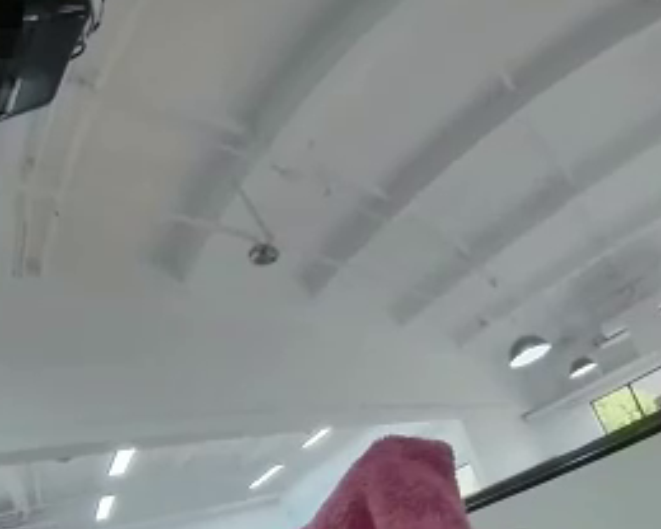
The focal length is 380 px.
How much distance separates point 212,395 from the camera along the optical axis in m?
2.973

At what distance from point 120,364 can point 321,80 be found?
2.234 m

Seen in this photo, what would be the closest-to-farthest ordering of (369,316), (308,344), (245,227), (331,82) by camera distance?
1. (331,82)
2. (245,227)
3. (308,344)
4. (369,316)

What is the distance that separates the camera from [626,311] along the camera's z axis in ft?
15.960

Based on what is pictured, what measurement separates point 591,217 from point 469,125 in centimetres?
217.9

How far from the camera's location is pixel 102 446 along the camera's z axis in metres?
2.354

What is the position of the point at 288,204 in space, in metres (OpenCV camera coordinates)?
(-0.337, -0.481, 3.359)

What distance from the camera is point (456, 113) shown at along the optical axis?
3.170 m

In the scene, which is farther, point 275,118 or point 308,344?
point 308,344

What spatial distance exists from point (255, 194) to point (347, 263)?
1203 mm

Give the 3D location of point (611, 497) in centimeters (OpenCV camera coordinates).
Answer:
(40.3, 31.2, 37.9)

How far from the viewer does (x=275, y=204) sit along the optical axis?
3.286 meters

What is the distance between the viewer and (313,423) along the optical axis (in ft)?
11.284

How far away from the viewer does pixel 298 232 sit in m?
3.631

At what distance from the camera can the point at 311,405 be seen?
346.7cm

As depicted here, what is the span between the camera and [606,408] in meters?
4.784

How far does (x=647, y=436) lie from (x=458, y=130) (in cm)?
325.6

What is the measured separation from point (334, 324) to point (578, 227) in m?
3.165

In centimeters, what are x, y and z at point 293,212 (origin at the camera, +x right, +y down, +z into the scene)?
(-30.4, -43.0, 344.1)

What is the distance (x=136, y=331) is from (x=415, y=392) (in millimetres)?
3079

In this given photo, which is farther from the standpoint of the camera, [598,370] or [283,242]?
[598,370]

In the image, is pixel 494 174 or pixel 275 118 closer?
pixel 275 118

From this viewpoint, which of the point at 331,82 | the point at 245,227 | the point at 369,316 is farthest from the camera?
the point at 369,316
